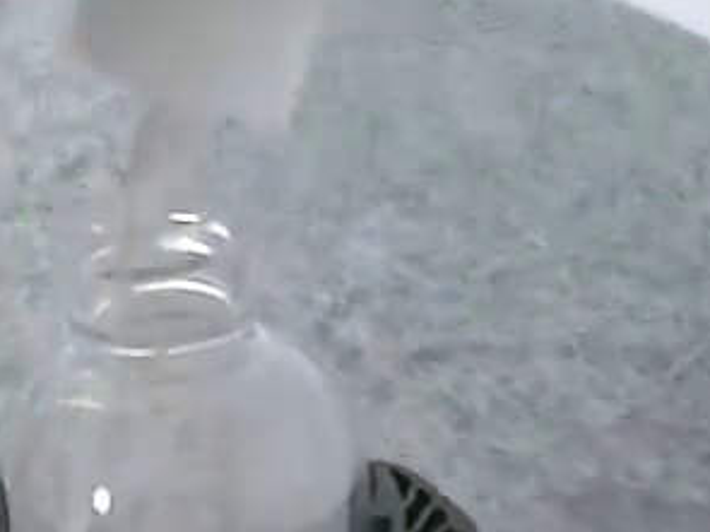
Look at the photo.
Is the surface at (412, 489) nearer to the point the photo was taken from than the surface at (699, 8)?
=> Yes.
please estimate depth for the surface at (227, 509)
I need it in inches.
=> 4.9 in.
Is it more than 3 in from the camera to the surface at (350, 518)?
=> Yes.
